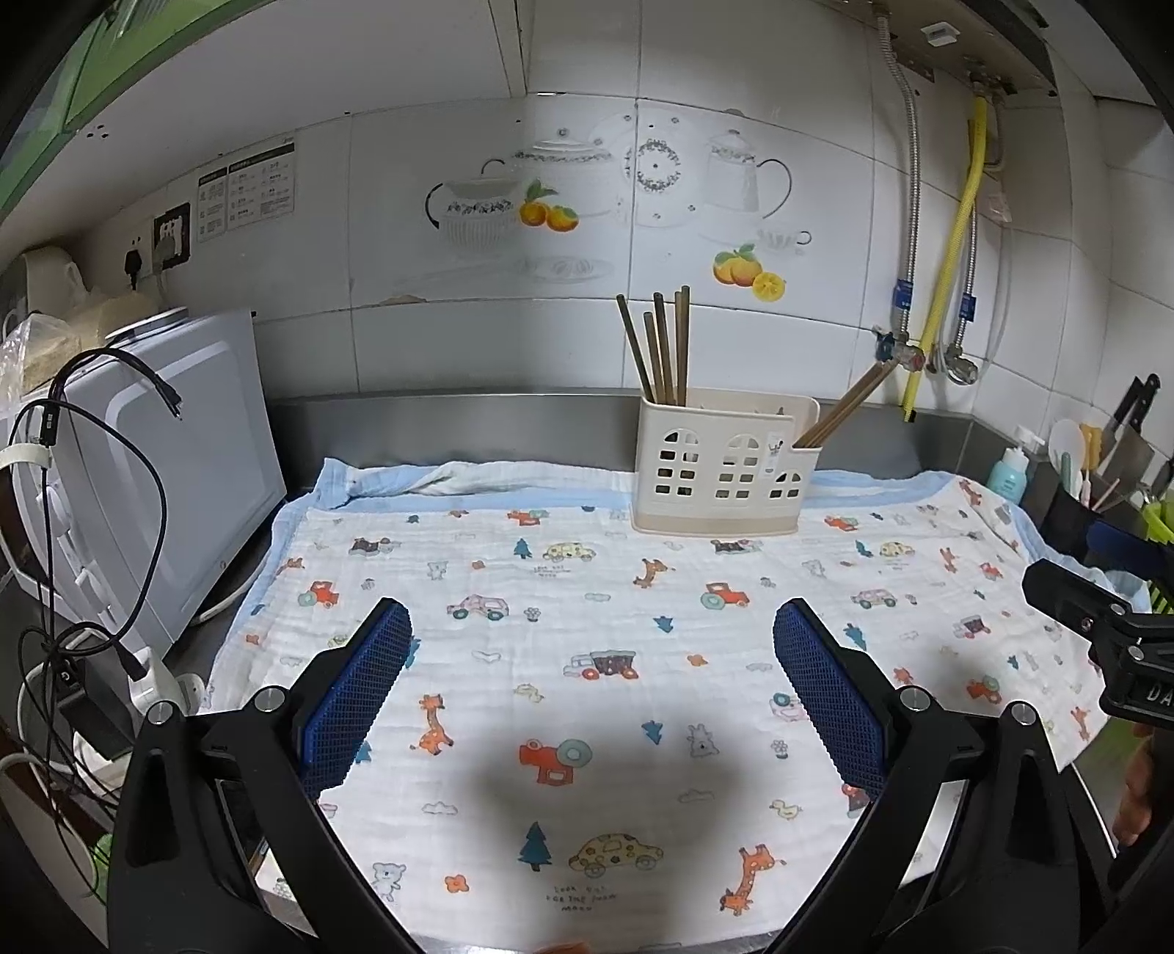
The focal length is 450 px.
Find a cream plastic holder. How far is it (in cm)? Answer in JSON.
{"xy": [719, 468], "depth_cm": 43.4}
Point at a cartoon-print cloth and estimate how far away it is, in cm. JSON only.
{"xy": [593, 756], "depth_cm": 24.8}
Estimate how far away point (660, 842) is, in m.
0.194
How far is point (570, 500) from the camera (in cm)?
51.6
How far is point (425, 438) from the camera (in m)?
0.520
